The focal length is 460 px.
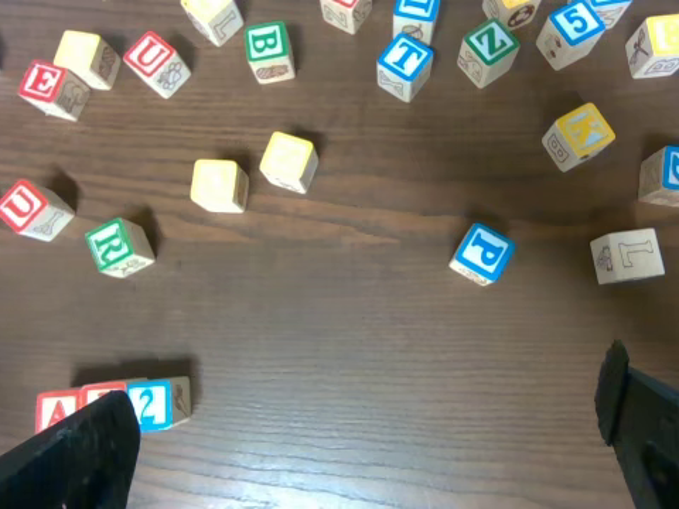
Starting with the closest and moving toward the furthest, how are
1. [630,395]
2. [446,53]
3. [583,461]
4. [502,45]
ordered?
[630,395] < [583,461] < [502,45] < [446,53]

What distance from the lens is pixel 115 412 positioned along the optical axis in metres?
0.088

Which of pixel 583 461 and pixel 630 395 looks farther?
pixel 583 461

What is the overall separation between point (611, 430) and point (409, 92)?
0.949ft

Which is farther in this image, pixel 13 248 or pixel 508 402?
pixel 13 248

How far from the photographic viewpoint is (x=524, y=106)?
1.114ft

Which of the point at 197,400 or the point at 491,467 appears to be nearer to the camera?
the point at 491,467

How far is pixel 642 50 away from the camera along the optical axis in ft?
1.043

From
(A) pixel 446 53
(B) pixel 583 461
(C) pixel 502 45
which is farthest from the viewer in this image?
(A) pixel 446 53

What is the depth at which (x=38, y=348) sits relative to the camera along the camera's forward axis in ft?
1.123

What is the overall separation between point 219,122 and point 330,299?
0.536ft

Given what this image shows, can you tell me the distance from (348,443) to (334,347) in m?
0.065

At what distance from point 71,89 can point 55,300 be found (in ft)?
0.527

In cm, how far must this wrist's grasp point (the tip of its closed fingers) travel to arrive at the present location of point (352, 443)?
23.3

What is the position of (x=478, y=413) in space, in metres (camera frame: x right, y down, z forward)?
(0.094, 0.107, 0.304)

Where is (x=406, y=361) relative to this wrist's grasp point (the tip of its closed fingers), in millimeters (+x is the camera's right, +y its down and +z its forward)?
(43, 39, 220)

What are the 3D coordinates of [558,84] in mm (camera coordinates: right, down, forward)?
(167, -130, 340)

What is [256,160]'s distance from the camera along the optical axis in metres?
0.352

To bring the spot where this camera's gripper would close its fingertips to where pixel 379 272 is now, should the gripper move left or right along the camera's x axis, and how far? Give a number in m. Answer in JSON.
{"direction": "right", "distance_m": 0.025}

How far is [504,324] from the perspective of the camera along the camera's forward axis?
0.313 meters

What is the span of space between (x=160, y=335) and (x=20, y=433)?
0.119 metres

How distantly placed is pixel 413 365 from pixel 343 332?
0.176 feet

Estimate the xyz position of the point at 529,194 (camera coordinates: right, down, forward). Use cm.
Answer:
(13.8, -4.4, 32.7)

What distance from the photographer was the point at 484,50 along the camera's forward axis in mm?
318

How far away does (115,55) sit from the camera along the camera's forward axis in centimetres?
37.1

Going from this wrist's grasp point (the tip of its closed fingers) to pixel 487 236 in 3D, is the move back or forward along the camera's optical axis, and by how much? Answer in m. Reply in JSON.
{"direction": "forward", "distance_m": 0.199}

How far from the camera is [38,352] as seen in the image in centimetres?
34.2
